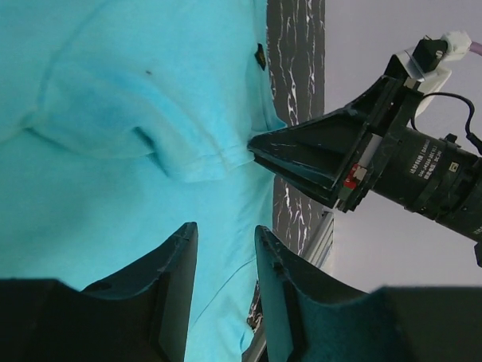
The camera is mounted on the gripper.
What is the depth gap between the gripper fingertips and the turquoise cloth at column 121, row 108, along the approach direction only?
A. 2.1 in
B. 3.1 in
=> A
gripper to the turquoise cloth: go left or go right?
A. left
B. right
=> A
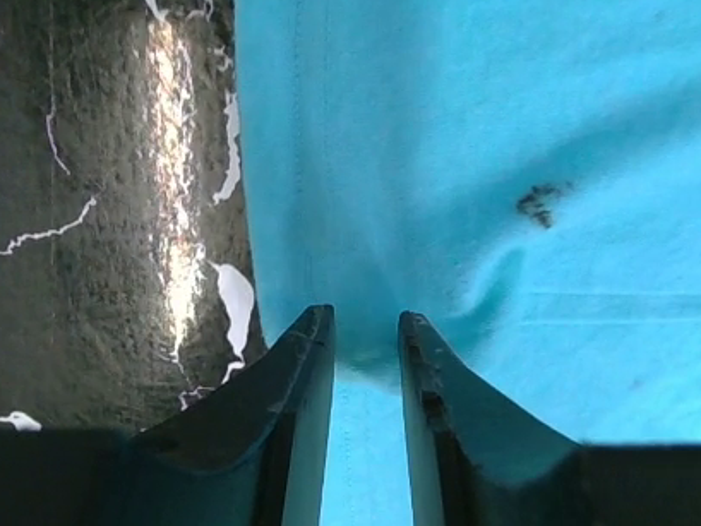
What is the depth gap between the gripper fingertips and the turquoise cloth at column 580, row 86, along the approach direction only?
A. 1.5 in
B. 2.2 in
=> A
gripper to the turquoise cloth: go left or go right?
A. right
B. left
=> A
